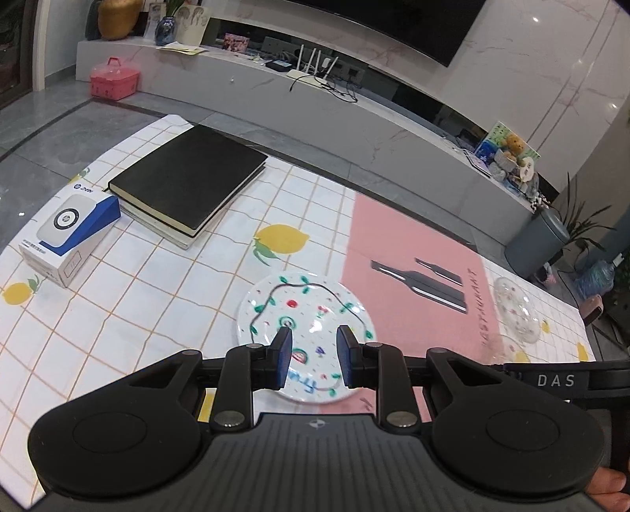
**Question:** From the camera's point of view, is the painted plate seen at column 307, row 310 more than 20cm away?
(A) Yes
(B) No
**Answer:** A

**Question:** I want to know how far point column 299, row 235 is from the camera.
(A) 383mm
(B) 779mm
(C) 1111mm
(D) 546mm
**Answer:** A

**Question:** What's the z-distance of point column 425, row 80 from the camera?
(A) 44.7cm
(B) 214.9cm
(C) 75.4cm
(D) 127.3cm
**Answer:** D

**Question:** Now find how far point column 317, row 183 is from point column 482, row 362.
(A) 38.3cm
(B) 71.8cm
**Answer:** A

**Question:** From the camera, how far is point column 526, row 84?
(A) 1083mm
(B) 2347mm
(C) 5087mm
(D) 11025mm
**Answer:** A

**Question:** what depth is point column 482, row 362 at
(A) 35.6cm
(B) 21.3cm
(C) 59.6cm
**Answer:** A

